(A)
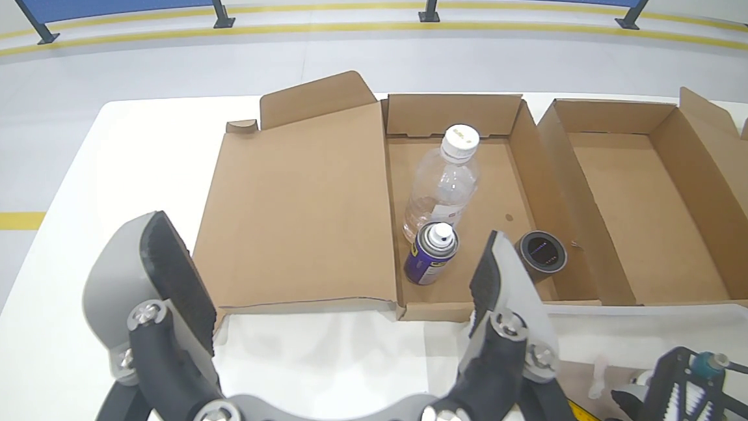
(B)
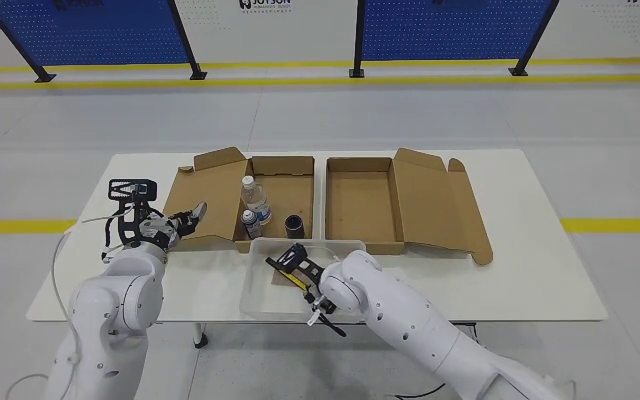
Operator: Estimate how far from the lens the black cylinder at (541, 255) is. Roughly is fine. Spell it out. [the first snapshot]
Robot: fourteen inches
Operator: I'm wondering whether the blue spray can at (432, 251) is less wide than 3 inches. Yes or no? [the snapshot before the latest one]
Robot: yes
